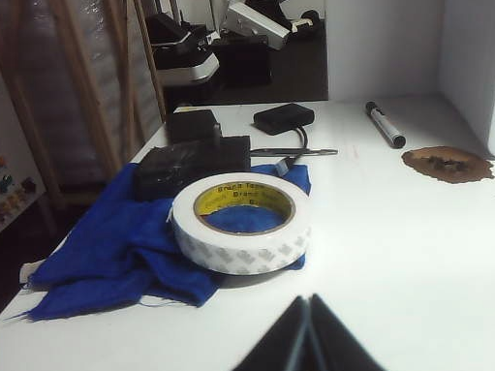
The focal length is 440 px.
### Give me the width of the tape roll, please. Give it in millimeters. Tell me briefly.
108 millimetres

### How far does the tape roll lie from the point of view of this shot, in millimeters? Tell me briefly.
Close to 323 millimetres.

